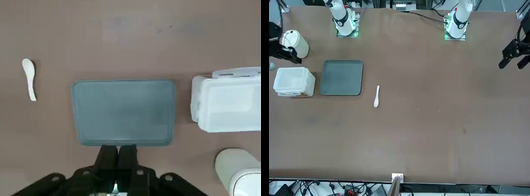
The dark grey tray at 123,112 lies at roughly 59.2 cm from the camera.
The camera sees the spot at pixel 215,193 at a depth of 68.5 cm.
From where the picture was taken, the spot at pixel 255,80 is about 42.3 cm away.
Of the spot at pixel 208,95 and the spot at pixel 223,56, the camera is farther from the spot at pixel 223,56.
